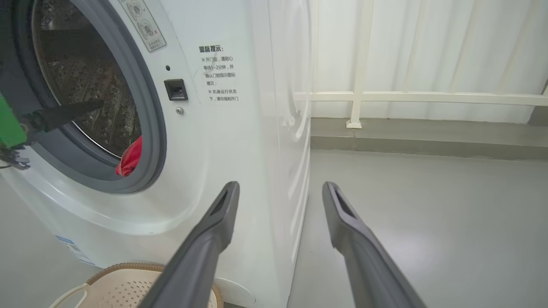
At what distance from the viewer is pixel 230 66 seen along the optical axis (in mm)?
170

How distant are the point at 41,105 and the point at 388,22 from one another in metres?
1.08

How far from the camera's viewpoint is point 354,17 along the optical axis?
810mm

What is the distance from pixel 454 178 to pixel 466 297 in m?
0.47

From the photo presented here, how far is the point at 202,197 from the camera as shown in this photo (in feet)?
0.86

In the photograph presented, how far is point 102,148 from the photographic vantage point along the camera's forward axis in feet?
1.39

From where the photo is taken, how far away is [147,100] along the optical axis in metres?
0.23

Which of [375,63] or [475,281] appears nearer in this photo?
[475,281]

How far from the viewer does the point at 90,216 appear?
38.8cm

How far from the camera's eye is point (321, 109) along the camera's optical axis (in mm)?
1049

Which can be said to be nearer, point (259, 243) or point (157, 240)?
point (259, 243)

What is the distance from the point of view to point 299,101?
1.178 feet

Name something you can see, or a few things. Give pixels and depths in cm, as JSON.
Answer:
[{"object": "white railing", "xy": [407, 97], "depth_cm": 87.6}]

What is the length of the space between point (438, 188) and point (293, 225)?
606 millimetres

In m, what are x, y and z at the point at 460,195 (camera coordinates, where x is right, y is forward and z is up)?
(0.618, 0.667, -0.144)

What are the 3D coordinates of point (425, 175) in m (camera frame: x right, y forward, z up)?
(0.571, 0.771, -0.088)

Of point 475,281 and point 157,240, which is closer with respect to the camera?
point 157,240

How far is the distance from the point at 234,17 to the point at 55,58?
1.496ft
